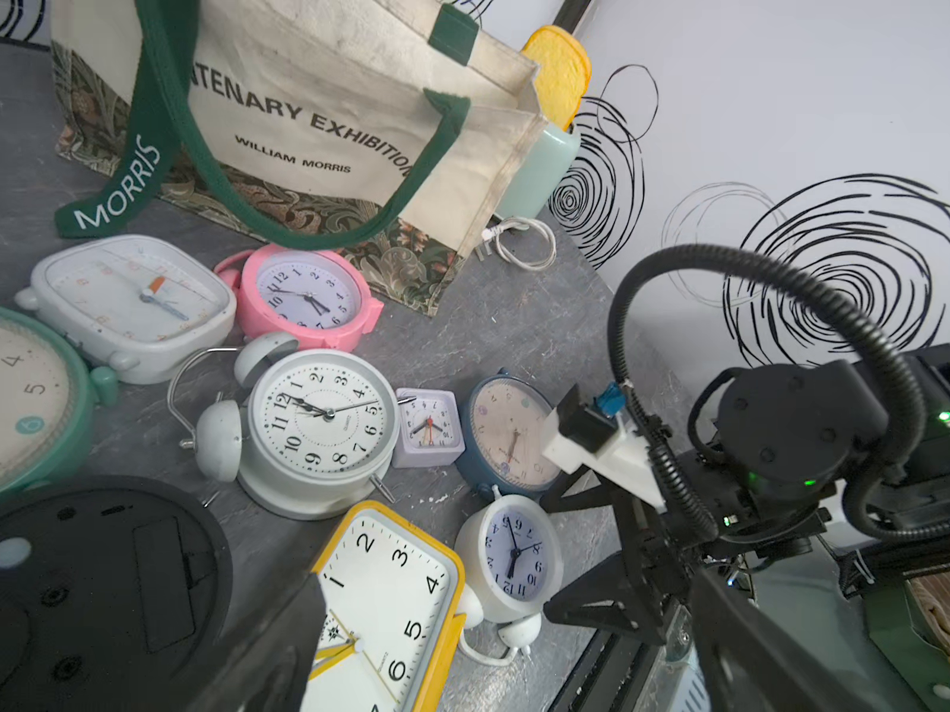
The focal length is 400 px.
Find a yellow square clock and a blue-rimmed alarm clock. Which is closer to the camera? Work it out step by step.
Yellow square clock: at (390, 574), depth ≈ 27.5 cm
Blue-rimmed alarm clock: at (505, 411), depth ≈ 41.3 cm
Compare the depths: 27.5 < 41.3
Closer: yellow square clock
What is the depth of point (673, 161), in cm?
70.7
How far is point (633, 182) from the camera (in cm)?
75.7
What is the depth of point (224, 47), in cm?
24.2
